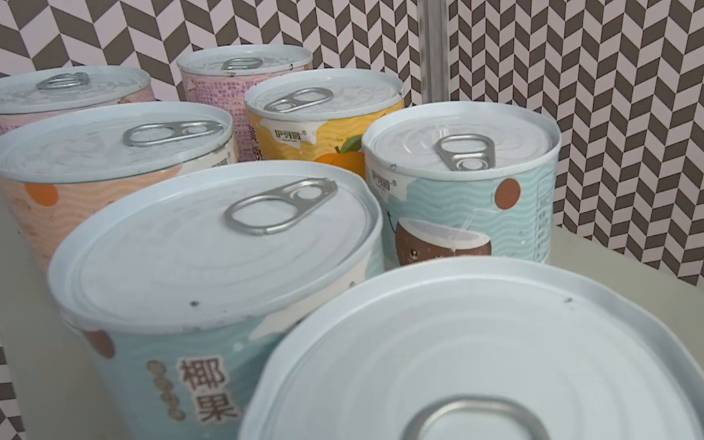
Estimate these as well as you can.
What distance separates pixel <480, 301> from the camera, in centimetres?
roughly 9.2 cm
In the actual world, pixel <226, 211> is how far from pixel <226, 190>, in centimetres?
roughly 1.3 cm
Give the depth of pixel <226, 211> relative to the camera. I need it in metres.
roughly 0.139 m
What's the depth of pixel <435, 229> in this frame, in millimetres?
roughly 153 mm
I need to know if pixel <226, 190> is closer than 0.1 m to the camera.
no
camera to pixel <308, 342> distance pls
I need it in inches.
roughly 3.6 in
